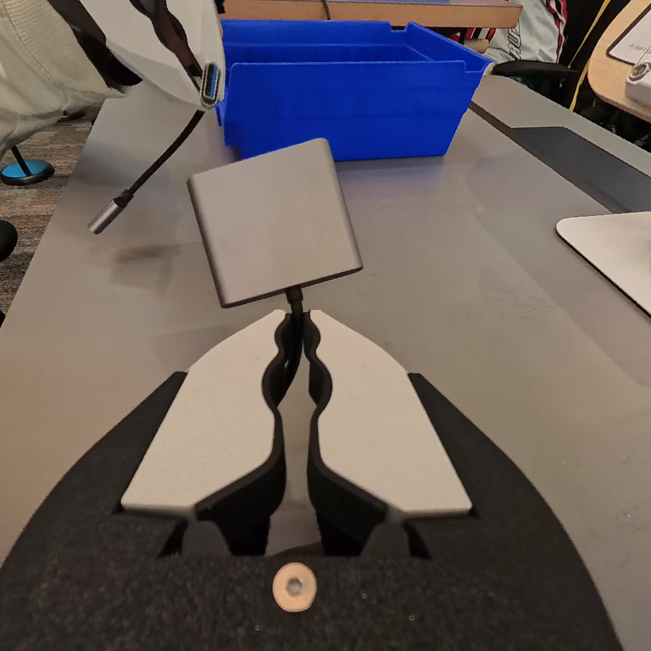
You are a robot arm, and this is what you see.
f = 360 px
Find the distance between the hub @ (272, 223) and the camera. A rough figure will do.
14 centimeters
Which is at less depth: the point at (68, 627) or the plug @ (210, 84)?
the point at (68, 627)
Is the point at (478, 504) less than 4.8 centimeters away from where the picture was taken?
no
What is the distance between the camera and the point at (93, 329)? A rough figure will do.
24 centimeters
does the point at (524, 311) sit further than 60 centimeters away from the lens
no
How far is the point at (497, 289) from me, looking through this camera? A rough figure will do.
31 centimeters
